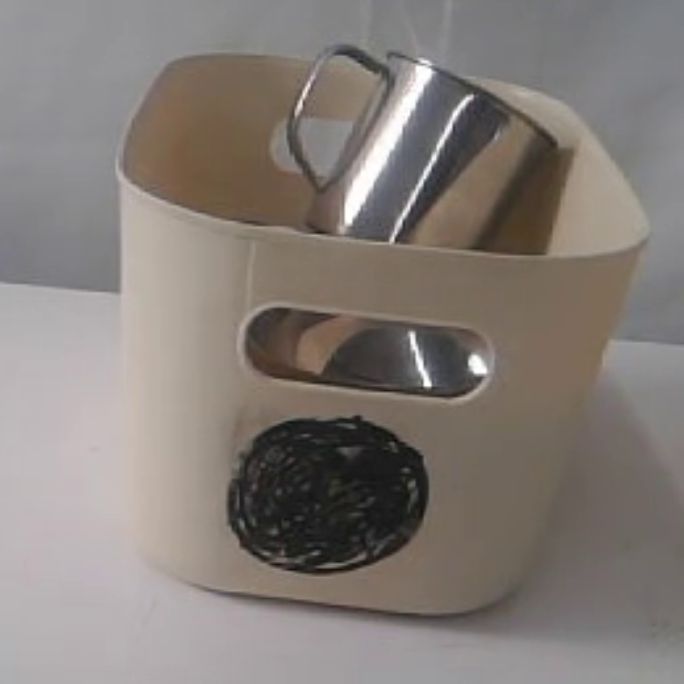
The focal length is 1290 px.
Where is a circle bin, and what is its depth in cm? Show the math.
Position in the image: (290, 488)
Edges: (123, 310), (599, 364)
Size in pixels = √((599 − 123)² + (364 − 310)²) = 479 px
Actual size ≈ 15.7 cm
Distance = focal length × actual size ÷ size in pixels = 1290 × 15.7 ÷ 479 = 42.3 cm
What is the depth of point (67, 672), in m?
0.429
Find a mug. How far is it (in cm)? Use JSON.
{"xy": [438, 159], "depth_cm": 52.6}
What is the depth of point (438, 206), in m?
0.537
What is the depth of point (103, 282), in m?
0.771
